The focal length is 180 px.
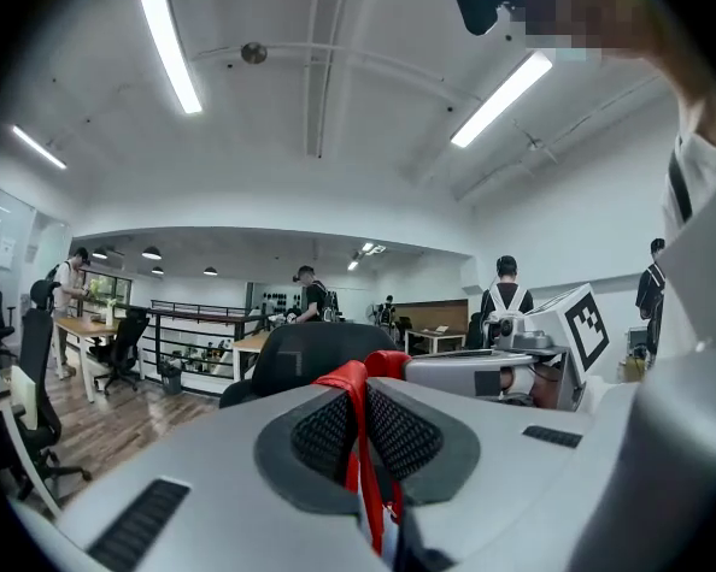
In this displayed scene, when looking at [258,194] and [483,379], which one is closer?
[483,379]

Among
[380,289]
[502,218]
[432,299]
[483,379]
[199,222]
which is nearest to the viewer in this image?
[483,379]

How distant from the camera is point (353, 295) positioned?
213.39 inches

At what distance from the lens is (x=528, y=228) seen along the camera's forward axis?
192.1 cm

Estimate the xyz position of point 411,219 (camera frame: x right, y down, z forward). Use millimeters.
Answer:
(831, -1039, 2676)

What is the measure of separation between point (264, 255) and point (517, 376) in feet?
18.609

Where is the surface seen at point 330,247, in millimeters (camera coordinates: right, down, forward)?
(-775, -1101, 5095)

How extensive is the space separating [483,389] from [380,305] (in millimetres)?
5287

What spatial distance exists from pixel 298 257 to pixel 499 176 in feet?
16.381

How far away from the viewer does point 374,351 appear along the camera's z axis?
430mm

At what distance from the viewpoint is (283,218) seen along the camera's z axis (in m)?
2.256

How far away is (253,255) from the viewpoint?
4893 millimetres

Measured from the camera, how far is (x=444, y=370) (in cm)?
12.0

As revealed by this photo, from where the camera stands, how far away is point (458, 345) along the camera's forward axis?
3056 mm

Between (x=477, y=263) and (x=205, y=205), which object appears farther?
(x=477, y=263)

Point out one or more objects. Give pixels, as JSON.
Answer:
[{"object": "red strap", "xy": [361, 443]}]

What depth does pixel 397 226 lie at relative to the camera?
2598 mm

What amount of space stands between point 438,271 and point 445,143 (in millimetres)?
2773
